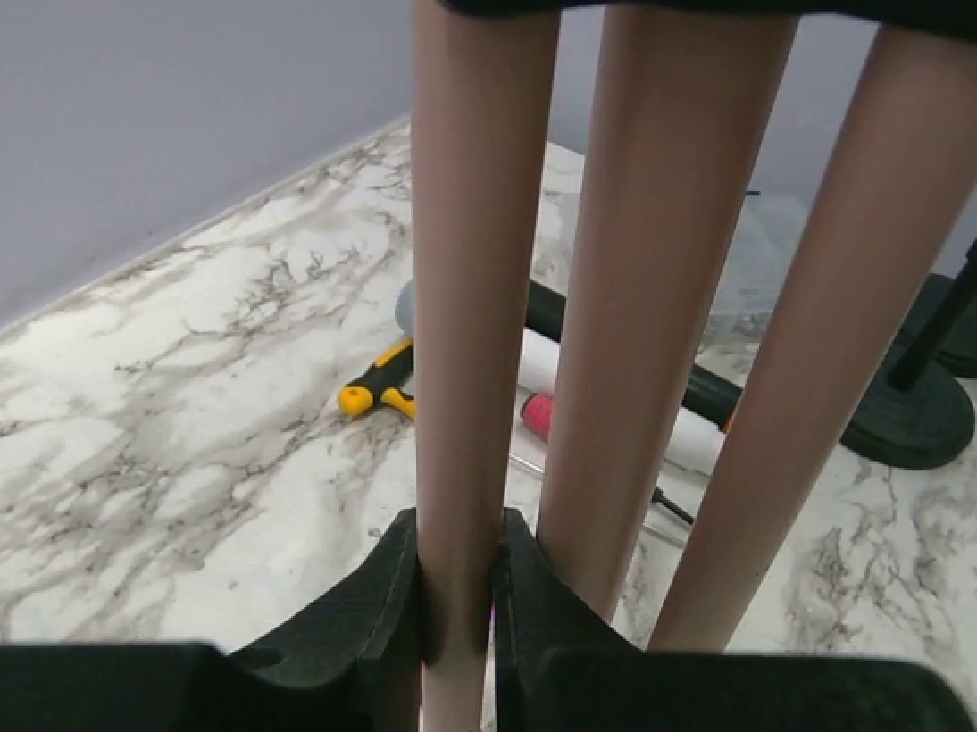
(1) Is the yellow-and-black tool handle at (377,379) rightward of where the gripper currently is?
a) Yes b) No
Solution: b)
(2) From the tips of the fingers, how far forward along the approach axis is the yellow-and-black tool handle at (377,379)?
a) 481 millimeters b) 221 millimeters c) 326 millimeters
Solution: b)
